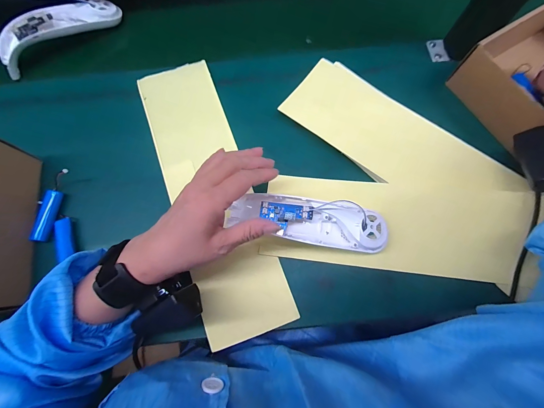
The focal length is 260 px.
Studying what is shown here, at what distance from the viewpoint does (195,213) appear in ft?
0.733

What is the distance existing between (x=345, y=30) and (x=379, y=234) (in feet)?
1.386

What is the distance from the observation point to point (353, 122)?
37.1cm

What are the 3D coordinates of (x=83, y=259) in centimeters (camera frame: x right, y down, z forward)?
(-18.4, 5.5, 25.9)

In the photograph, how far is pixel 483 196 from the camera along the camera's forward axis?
329 millimetres

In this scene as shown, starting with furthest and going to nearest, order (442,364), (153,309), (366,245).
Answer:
(366,245) > (153,309) > (442,364)

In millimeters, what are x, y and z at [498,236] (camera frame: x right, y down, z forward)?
(270, 39, 315)

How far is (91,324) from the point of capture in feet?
0.791

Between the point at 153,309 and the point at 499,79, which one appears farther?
the point at 499,79

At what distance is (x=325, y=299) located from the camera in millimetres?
318

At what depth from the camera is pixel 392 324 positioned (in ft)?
0.978

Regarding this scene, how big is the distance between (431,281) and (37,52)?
0.653 m

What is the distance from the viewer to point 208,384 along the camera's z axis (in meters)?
0.243

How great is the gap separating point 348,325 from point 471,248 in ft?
0.580

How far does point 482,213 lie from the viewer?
0.326m

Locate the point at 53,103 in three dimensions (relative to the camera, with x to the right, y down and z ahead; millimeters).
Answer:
(-348, -160, 423)

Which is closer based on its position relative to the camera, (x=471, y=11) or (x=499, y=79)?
(x=499, y=79)

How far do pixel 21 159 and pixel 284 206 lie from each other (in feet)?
1.127

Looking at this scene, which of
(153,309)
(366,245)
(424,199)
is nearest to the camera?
(153,309)

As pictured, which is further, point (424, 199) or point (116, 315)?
point (424, 199)

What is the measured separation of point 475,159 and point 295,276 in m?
0.272

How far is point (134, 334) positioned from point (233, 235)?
15.4cm

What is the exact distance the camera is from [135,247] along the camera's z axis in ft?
0.792
